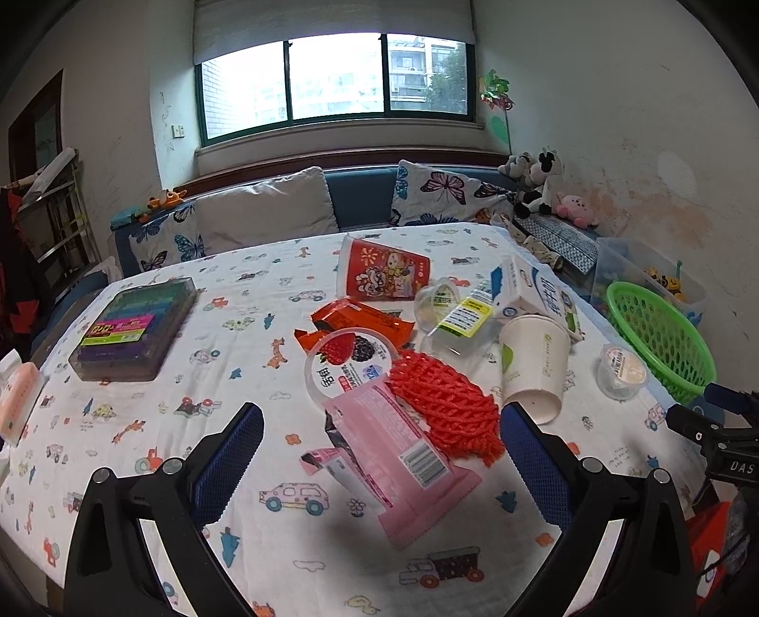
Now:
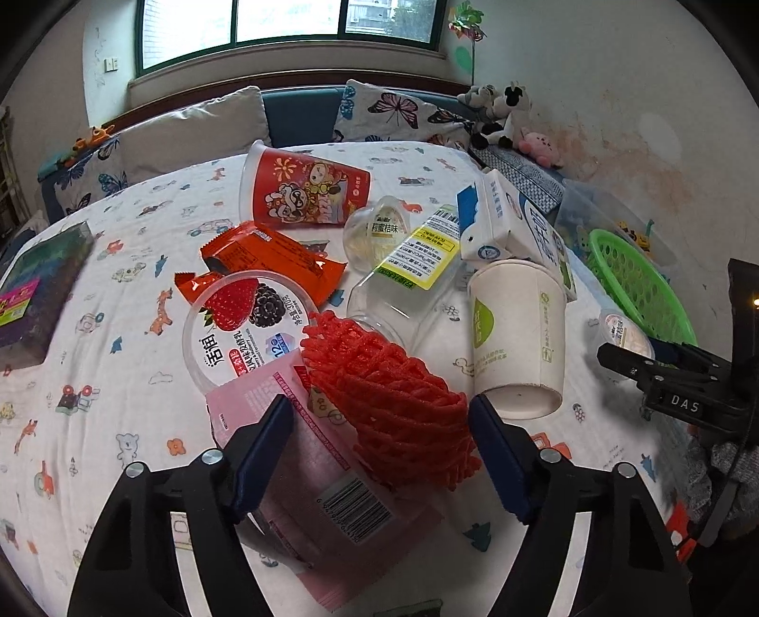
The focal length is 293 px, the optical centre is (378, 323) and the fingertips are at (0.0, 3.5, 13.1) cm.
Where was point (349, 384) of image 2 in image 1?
[421, 387]
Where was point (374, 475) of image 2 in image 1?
[435, 444]
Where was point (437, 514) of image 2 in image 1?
[477, 477]
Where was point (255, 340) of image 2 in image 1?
[356, 369]
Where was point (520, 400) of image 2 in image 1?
[534, 407]
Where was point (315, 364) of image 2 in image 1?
[399, 378]
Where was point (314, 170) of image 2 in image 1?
[390, 258]
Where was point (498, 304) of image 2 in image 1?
[516, 344]
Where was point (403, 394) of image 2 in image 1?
[453, 390]
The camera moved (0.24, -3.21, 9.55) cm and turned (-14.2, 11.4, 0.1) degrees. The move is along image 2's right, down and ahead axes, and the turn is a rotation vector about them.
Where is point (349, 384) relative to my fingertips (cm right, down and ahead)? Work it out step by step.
In image 1: (421, 387)
Lens distortion: small
Without the rotation = (421, 387) rotated by (14.2, -11.4, -0.1) degrees = (362, 313)
Parallax in y = 313 - 384 = -71 px
Pixels from centre = 313 - 323 = -10 px
Depth = (focal length * move down - pixels from centre * move ahead) / parallax = (293 * (-3.21) - (-10) * 9.55) / (-71) = (-940.53 - (-95.5)) / (-71) = -845.03 / (-71) = 11.9 cm
Right of the camera = (x - centre x) * depth / focal length = (349 - 378) * 11.9 / 293 = -1.2 cm
Down from the camera = (y - centre y) * depth / focal length = (384 - 323) * 11.9 / 293 = 2.5 cm
Offset = (right, down, depth) - fingertips = (-1.2, 2.5, 11.9) - (0.0, 3.5, 13.1) = (-1.2, -1.0, -1.2) cm
Would closing now pinch that exact spot? maybe
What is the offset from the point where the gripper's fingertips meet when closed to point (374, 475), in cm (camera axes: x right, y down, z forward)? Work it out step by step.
In image 1: (435, 444)
Lens distortion: large, but it mostly cancels out here
Without the rotation = (435, 444) rotated by (14.2, -11.4, -0.1) degrees = (374, 364)
Parallax in y = 364 - 475 = -111 px
Pixels from centre = 364 - 323 = 41 px
Depth = (focal length * move down - pixels from centre * move ahead) / parallax = (293 * (-3.21) - 41 * 9.55) / (-111) = (-940.53 - 391.55) / (-111) = -1332.08 / (-111) = 12.0 cm
Right of the camera ≈ -0.2 cm
Down from the camera ≈ 6.9 cm
Offset = (right, down, depth) - fingertips = (-0.2, 6.9, 12.0) - (0.0, 3.5, 13.1) = (-0.2, 3.4, -1.1) cm
Would closing now pinch that exact spot? no
